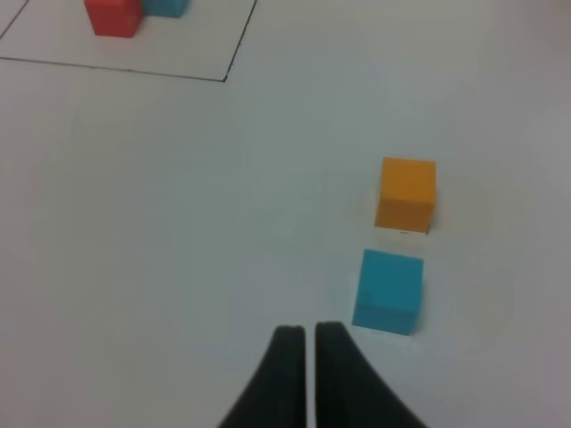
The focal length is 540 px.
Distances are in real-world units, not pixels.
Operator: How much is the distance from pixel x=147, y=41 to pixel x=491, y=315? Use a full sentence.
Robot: As the crow flies, pixel x=147, y=41 to pixel x=491, y=315 is 16.4 inches.
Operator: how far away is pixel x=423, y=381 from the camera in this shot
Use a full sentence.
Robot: The camera sees pixel x=423, y=381 at a depth of 13.9 inches.
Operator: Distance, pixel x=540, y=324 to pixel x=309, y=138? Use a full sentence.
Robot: The distance separating pixel x=540, y=324 and pixel x=309, y=138 is roughly 9.2 inches.
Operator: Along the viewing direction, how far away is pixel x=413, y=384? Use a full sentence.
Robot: Pixel x=413, y=384 sits 13.8 inches from the camera.
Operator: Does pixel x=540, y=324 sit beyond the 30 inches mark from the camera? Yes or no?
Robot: no
